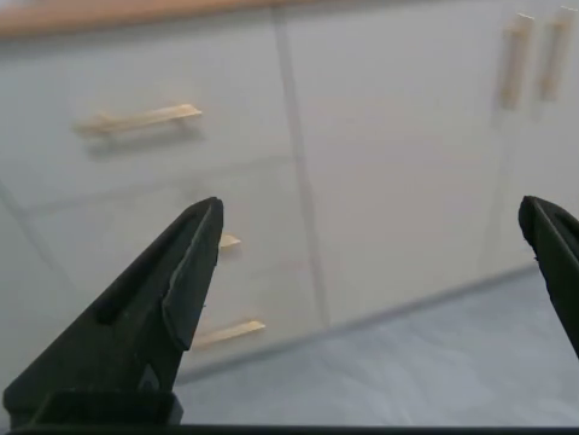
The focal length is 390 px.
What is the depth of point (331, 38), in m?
0.557
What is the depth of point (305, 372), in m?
0.933
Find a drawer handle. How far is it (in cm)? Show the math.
Pixel: (109, 125)
Edges: (74, 129), (199, 111)
Size in pixels = sqrt((199 - 74)^2 + (129 - 111)^2) = 126 px
True size: about 15.9 cm
Distance = focal length * true size / size in pixels = 390 * 15.9 / 126 = 49.2 cm
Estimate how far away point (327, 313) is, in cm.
92.4
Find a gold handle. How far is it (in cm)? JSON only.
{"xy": [519, 32], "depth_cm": 63.9}
